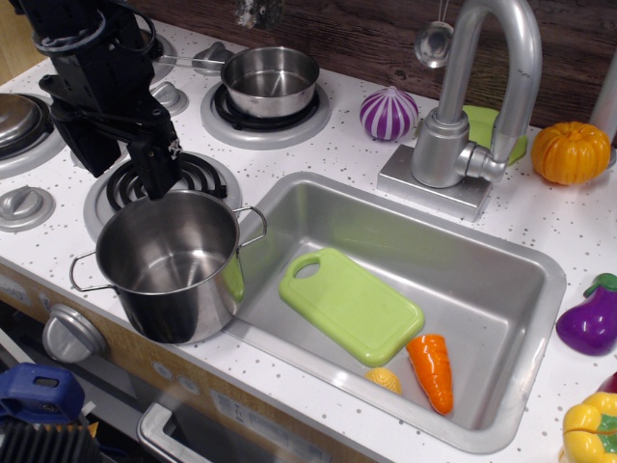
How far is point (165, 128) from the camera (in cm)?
33.6
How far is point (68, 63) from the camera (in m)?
0.32
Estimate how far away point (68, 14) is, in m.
0.30
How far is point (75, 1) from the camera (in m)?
0.29
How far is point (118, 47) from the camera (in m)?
0.33
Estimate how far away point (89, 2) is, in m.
0.31
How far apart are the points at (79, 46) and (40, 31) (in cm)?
2.1
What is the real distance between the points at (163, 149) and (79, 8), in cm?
8.6
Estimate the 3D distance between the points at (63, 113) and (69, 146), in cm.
2.6
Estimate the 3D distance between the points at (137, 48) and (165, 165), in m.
0.07
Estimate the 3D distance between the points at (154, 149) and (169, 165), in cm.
3.2
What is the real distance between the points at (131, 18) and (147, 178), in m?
0.09
